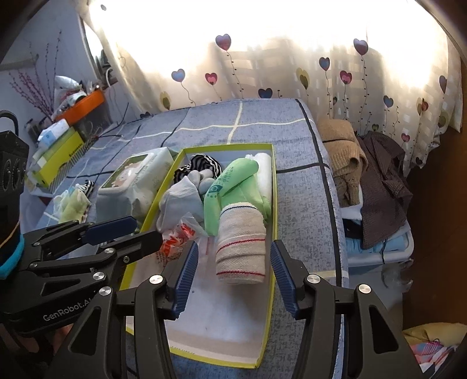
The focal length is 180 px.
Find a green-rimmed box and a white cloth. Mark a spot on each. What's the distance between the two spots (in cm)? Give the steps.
Green-rimmed box: at (222, 326), depth ~ 14.2 cm
White cloth: at (240, 246), depth ~ 14.8 cm
Difference in the image plane ~ 8.6 cm
Depth difference = 14.8 - 14.2 = 0.6 cm
Straight-line distance = sqrt(difference in the image plane**2 + depth difference**2) = sqrt(8.6**2 + 0.6**2) = 8.6 cm
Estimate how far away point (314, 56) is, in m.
0.366
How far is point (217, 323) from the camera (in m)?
0.145
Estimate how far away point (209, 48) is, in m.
0.447
